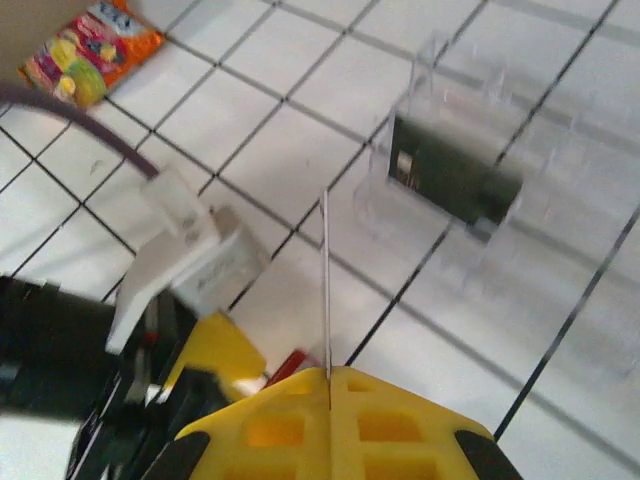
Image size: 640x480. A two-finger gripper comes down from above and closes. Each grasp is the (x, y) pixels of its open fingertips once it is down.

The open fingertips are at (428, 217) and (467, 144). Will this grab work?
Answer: Yes

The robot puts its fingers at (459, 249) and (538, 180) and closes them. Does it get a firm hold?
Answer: Yes

